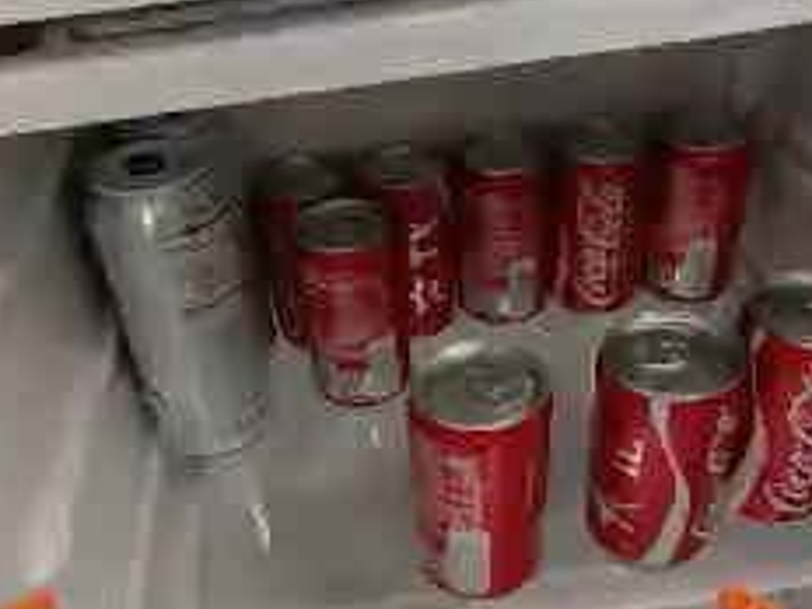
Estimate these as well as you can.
open gripper how much for the red can @ 481,407 in centimetres? Just the number. 5.2
gripper aperture needed for the silver can @ 169,236 in centimetres? Just the number. 6.6
